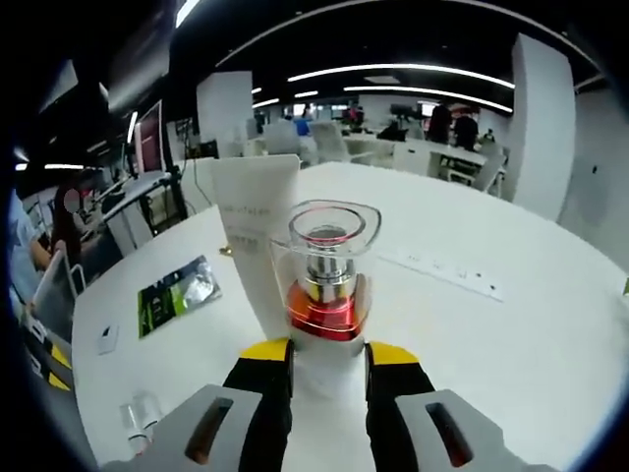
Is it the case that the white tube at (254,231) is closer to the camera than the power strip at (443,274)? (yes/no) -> yes
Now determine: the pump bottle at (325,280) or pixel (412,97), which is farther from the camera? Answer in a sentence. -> Of the pump bottle at (325,280) and pixel (412,97), the one farther from the camera is pixel (412,97).
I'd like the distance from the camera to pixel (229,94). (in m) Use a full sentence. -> The distance from the camera to pixel (229,94) comes out to 3.110 m.
